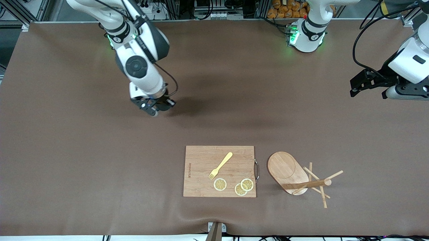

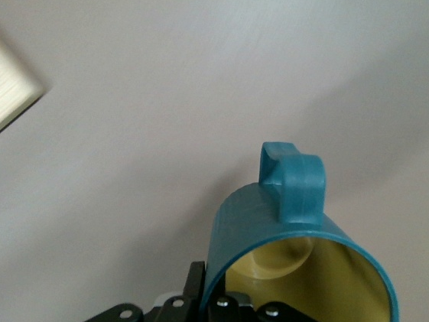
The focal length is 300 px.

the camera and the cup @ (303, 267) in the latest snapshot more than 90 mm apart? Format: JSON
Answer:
{"value": true}
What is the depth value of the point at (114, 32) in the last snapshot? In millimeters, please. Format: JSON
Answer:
{"value_mm": 260}
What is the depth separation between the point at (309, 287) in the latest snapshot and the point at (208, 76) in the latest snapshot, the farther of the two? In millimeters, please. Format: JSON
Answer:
{"value_mm": 92}
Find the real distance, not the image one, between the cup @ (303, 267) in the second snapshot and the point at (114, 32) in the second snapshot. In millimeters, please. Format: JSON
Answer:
{"value_mm": 241}
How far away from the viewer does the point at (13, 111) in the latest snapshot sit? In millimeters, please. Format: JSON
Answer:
{"value_mm": 258}
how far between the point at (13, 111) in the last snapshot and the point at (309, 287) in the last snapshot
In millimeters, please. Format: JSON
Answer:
{"value_mm": 271}
